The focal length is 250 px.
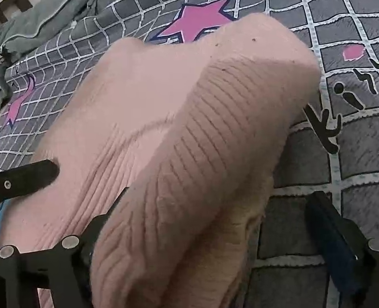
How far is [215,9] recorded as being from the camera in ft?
0.909

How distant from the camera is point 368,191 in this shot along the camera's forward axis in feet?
0.291

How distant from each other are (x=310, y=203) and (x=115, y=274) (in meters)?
0.080

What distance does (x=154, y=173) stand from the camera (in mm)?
78

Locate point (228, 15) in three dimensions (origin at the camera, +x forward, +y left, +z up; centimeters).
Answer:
(25.6, -4.3, 16.2)

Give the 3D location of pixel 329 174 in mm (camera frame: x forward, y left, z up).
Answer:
(103, -66, -11)

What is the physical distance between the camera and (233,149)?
7.9cm

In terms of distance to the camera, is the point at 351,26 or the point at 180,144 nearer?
the point at 180,144

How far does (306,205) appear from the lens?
0.320 feet

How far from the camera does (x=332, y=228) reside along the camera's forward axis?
0.253ft

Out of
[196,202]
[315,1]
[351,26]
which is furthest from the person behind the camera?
[315,1]

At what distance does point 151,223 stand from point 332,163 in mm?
88

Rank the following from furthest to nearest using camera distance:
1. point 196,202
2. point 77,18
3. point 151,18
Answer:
1. point 77,18
2. point 151,18
3. point 196,202

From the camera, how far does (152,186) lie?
0.248ft

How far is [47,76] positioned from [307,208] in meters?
0.583

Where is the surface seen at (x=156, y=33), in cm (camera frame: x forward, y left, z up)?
(30.1, 4.7, 15.7)

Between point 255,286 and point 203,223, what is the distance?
0.041 metres

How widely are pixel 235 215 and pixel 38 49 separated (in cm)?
58.3

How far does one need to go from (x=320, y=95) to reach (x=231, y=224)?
4.00 inches

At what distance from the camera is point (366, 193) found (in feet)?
0.290

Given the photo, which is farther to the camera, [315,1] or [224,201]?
[315,1]

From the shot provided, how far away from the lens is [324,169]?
0.349ft

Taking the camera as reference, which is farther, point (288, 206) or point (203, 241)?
point (288, 206)
